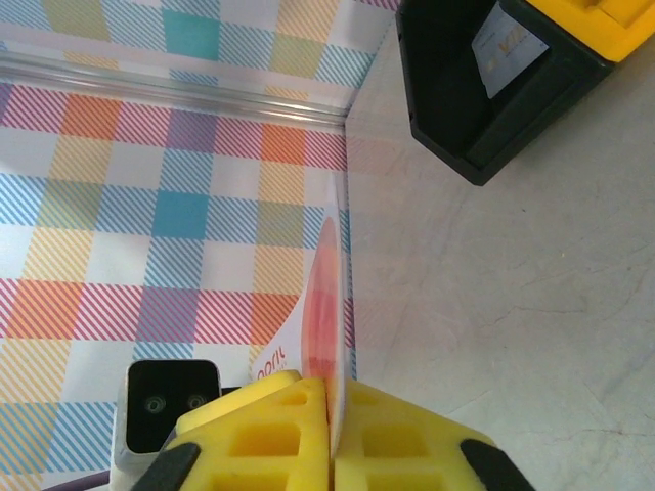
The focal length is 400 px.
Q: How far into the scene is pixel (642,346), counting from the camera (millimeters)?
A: 209 mm
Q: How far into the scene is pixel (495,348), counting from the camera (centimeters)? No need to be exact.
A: 32 cm
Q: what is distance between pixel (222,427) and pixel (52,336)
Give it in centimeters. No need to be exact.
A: 65 cm
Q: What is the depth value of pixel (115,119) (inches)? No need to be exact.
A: 29 in
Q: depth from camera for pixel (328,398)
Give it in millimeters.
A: 78 mm
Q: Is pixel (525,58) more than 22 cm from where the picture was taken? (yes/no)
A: yes
